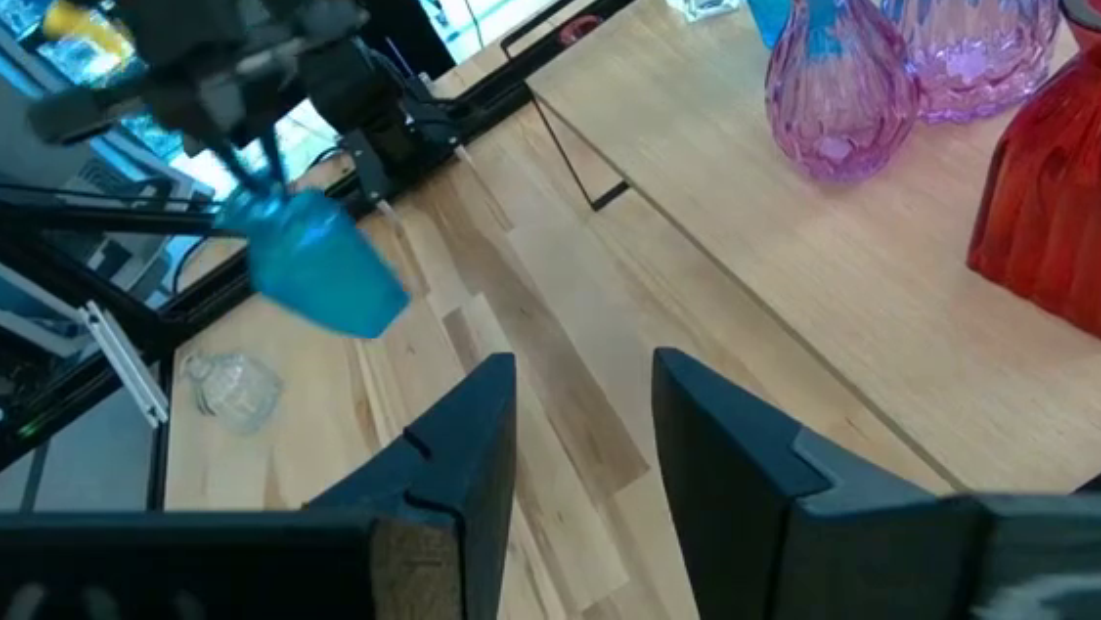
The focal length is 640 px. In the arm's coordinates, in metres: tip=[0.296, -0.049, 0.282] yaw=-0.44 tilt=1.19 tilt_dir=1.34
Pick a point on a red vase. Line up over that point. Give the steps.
Red vase: pixel (1053, 247)
Going straight down, the gripper lands: below the image
Offset right in the image ≈ 0.119 m
Offset up in the image ≈ 0.083 m
Image right, in the arm's axes = (cos(yaw), sin(yaw)) = (cos(-0.44), sin(-0.44)) = (0.905, -0.426)
Image up, in the arm's axes = (-sin(yaw), cos(yaw)) = (0.426, 0.905)
Move = offset right × image right + offset up × image up = 0.119 × (0.905, -0.426) + 0.083 × (0.426, 0.905) = (0.143, 0.024) m
New position = tip + move = (0.296, -0.049) + (0.143, 0.024) = (0.439, -0.025) m
Length of the move = √(0.143² + 0.024²) = 0.145 m
Lined up before moving (within 0.02 m)? 0.145 ≥ 0.02, so no
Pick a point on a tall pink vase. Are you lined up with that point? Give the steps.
Tall pink vase: pixel (970, 10)
Going straight down, the gripper lands: below the image
Offset right in the image ≈ 0.141 m
Offset up in the image ≈ 0.186 m
Image right, in the arm's axes = (cos(yaw), sin(yaw)) = (cos(-0.44), sin(-0.44)) = (0.905, -0.426)
Image up, in the arm's axes = (-sin(yaw), cos(yaw)) = (0.426, 0.905)
Move = offset right × image right + offset up × image up = 0.141 × (0.905, -0.426) + 0.186 × (0.426, 0.905) = (0.207, 0.108) m
New position = tip + move = (0.296, -0.049) + (0.207, 0.108) = (0.503, 0.059) m
Length of the move = √(0.207² + 0.108²) = 0.233 m
Lined up (within 0.02 m)? 0.233 ≥ 0.02, so no
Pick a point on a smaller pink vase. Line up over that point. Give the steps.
Smaller pink vase: pixel (839, 85)
Going straight down, the gripper lands: below the image
Offset right in the image ≈ 0.085 m
Offset up in the image ≈ 0.166 m
Image right, in the arm's axes = (cos(yaw), sin(yaw)) = (cos(-0.44), sin(-0.44)) = (0.905, -0.426)
Image up, in the arm's axes = (-sin(yaw), cos(yaw)) = (0.426, 0.905)
Move = offset right × image right + offset up × image up = 0.085 × (0.905, -0.426) + 0.166 × (0.426, 0.905) = (0.148, 0.114) m
New position = tip + move = (0.296, -0.049) + (0.148, 0.114) = (0.444, 0.065) m
Length of the move = √(0.148² + 0.114²) = 0.187 m
Lined up before moving (within 0.02 m)? 0.187 ≥ 0.02, so no
